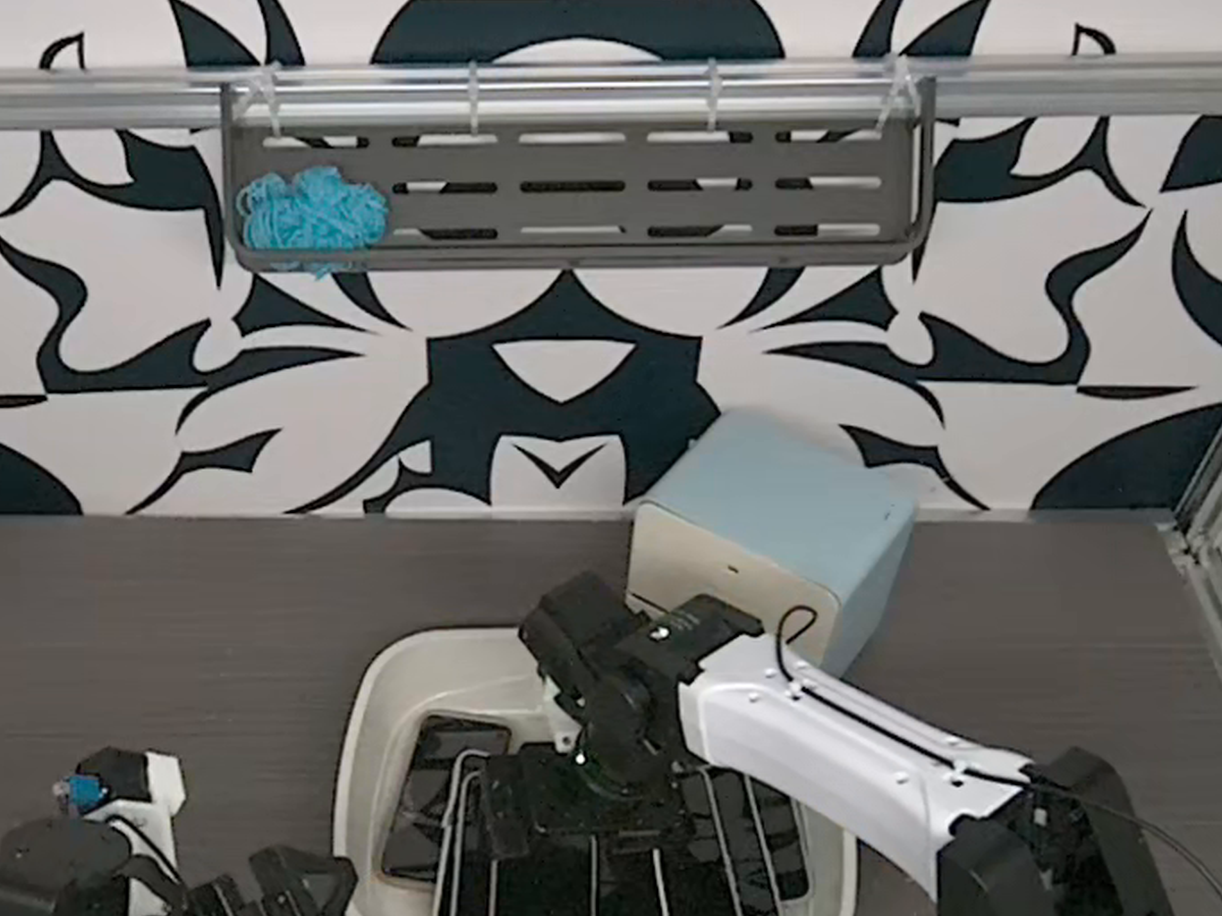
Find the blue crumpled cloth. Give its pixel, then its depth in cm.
(317, 219), 92.2 cm
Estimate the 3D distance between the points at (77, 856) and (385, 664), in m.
0.457
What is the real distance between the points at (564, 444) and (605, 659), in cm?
49.9
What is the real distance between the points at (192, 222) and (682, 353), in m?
0.410
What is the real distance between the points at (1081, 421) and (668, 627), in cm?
64.6
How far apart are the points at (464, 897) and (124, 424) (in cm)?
53.5
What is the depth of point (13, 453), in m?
1.209
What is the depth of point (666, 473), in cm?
104.2
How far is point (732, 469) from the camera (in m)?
1.044
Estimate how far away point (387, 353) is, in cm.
113.3
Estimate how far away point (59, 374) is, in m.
1.137
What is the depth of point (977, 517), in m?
1.258
